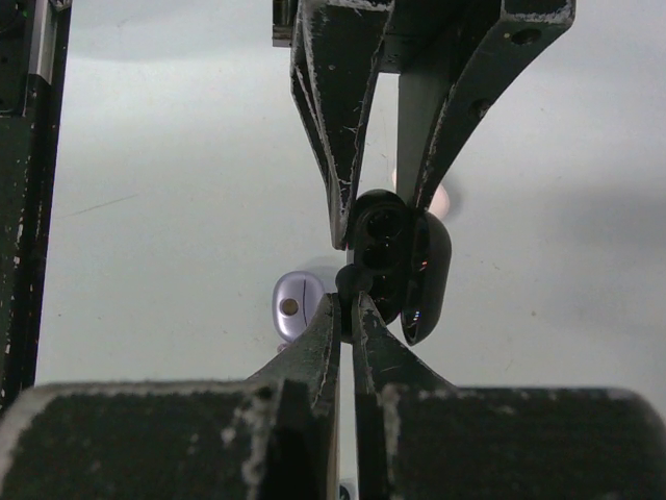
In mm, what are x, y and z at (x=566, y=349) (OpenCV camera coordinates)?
(231, 98, 430)

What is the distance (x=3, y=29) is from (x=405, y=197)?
0.44m

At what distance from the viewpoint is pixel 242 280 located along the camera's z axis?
415 millimetres

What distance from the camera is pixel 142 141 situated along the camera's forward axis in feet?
1.40

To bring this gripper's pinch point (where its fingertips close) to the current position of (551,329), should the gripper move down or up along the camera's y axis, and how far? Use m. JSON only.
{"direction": "down", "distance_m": 0.061}

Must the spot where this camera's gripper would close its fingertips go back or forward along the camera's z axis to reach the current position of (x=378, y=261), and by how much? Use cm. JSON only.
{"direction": "forward", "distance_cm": 4.2}

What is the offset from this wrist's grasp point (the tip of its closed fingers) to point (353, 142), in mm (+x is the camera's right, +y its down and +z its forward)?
(2, -56, 8)

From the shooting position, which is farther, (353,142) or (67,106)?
(67,106)

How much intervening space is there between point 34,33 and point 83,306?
0.865 ft

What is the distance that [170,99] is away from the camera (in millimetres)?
434

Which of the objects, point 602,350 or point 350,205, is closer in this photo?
point 350,205

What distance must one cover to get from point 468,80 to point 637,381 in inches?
17.14

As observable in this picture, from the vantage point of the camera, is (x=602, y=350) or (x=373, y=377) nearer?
(x=373, y=377)

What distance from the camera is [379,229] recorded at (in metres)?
0.18

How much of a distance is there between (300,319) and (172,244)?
0.453ft

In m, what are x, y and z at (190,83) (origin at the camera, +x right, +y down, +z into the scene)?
(-0.137, -0.161, 0.439)

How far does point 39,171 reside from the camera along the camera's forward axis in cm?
41.9

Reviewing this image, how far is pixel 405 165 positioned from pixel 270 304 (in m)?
0.26

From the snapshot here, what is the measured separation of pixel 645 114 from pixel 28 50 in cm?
63.2

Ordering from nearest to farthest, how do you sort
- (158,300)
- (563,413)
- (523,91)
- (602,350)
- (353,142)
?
(563,413)
(353,142)
(158,300)
(602,350)
(523,91)

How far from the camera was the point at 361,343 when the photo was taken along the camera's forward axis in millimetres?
100

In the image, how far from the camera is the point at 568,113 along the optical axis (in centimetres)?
46.9

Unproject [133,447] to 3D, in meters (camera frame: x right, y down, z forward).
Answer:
(-0.014, 0.014, 0.032)

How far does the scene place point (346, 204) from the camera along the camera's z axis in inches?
7.10

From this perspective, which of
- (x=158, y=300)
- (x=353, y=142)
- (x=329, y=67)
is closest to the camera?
(x=329, y=67)

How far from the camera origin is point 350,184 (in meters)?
0.17

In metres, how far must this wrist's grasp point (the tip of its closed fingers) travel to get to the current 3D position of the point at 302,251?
0.28
